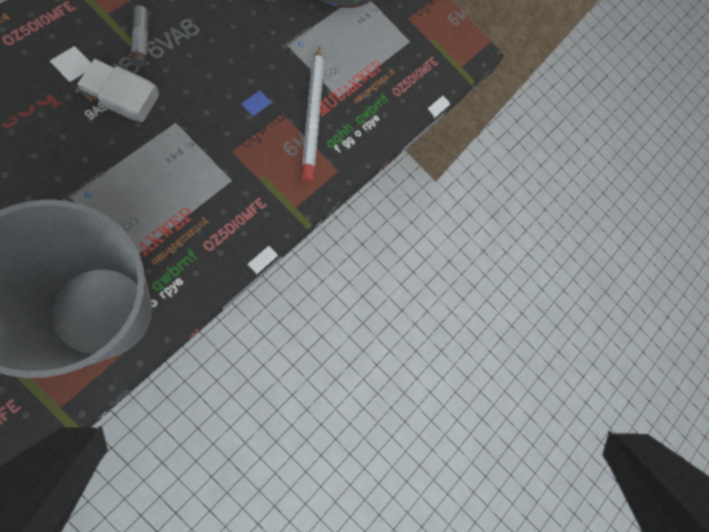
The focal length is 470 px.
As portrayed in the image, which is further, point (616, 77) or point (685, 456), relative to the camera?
point (616, 77)

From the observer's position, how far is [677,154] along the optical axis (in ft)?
4.367

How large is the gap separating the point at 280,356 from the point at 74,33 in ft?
2.350

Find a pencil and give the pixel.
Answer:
(312,118)

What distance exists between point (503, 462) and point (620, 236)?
2.176 feet

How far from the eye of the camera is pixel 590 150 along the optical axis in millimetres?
1270

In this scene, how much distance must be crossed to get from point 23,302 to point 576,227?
1.203 m

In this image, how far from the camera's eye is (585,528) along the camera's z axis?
1.019 metres

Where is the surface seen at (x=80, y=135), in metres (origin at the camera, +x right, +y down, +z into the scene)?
(-0.192, -0.091, 0.343)

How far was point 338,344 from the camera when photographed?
39.67 inches

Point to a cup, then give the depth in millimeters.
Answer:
(48, 290), 301 millimeters

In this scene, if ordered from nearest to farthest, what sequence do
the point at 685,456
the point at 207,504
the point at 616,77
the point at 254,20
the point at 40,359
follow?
the point at 40,359
the point at 254,20
the point at 207,504
the point at 685,456
the point at 616,77

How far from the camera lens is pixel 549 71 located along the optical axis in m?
1.305

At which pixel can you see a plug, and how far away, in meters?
(119, 89), 0.341 meters

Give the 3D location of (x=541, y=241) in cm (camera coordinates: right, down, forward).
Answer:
(46.8, -6.0, 117.1)

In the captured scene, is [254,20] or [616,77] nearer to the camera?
[254,20]

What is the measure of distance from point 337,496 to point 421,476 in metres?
0.181

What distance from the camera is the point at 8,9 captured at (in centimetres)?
35.4

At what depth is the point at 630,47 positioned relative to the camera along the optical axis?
4.563ft

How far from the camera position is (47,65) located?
0.350 metres

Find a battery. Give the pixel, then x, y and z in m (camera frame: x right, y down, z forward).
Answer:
(140, 36), at (-0.157, -0.168, 0.358)
